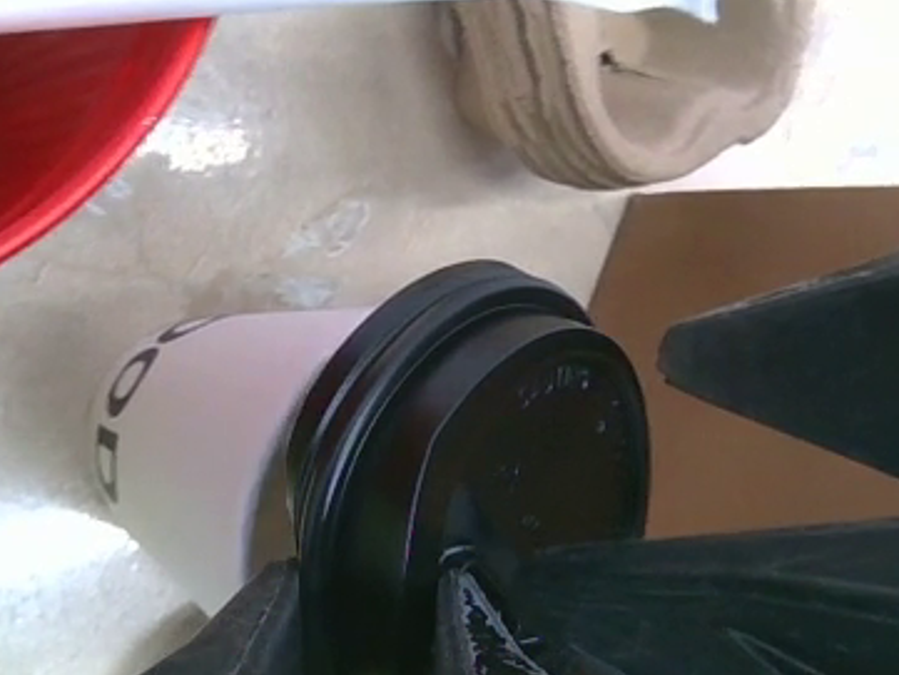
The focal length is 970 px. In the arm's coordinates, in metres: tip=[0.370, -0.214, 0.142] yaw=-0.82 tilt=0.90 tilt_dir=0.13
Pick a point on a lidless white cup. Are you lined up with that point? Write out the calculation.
Lidless white cup: at (192, 414)
Spot straight below the gripper: (368, 584)
Error right in the image ≈ -0.004 m
Error up in the image ≈ 0.020 m
Image right, in the arm's axes = (cos(yaw), sin(yaw)) = (cos(-0.82), sin(-0.82)) = (0.682, -0.731)
Image up, in the arm's axes = (-sin(yaw), cos(yaw)) = (0.731, 0.682)
Move = error right × image right + error up × image up = -0.004 × (0.682, -0.731) + 0.020 × (0.731, 0.682) = (0.012, 0.017) m
Target = tip + move = (0.370, -0.214) + (0.012, 0.017) = (0.382, -0.197) m
Length of the move = √(0.012² + 0.017²) = 0.021 m
Lined up (within 0.02 m)? 0.021 ≥ 0.02, so no
